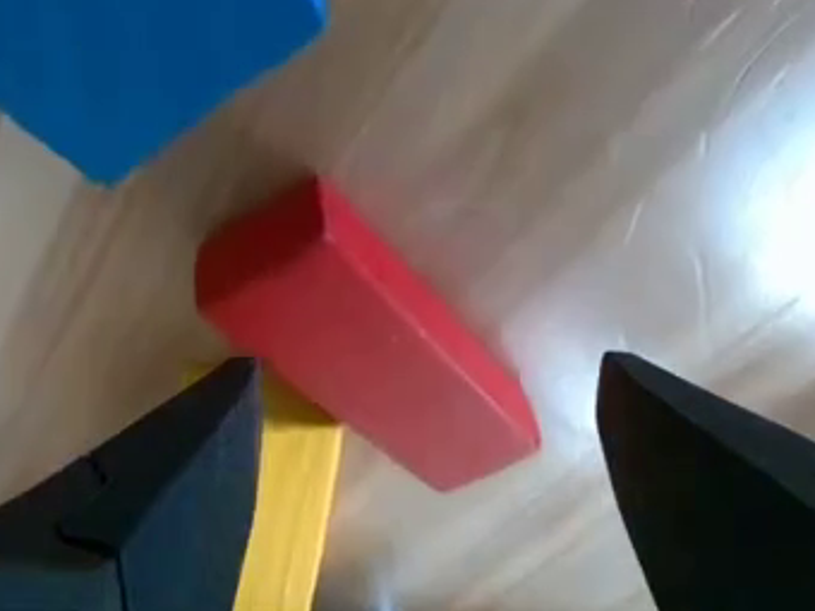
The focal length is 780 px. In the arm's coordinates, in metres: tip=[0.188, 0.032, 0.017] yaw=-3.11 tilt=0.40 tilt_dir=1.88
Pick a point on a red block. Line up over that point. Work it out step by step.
Red block: pixel (363, 339)
Going straight down, the gripper lands at: (413, 276)
Gap right in the picture ~ -0.009 m
Gap up in the picture ~ -0.007 m
Picture right, in the arm's axes = (cos(yaw), sin(yaw)) = (cos(-3.11), sin(-3.11)) = (-1.000, -0.032)
Picture up, in the arm's axes = (-sin(yaw), cos(yaw)) = (0.032, -1.000)
Move = gap right * picture right + gap up * picture up = -0.009 * (-1.000, -0.032) + (-0.007) * (0.032, -1.000) = (0.009, 0.007) m
New position = tip + move = (0.188, 0.032) + (0.009, 0.007) = (0.197, 0.039) m
Distance to move = sqrt(0.009**2 + 0.007**2) = 0.011 m
Lined up before the move (within 0.02 m)? 0.011 < 0.02, so yes
